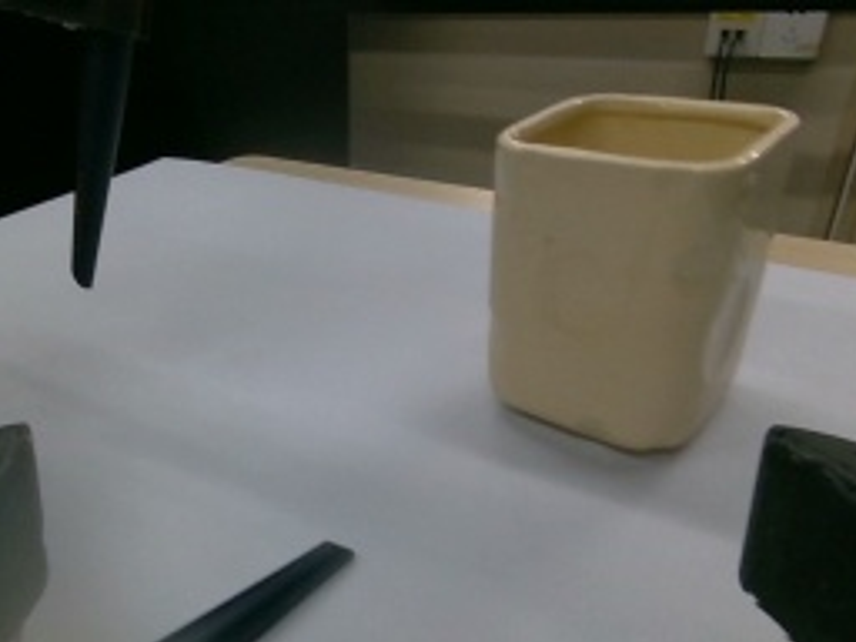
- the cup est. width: 3.6 inches
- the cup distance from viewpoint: 9.0 inches
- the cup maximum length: 5.2 inches
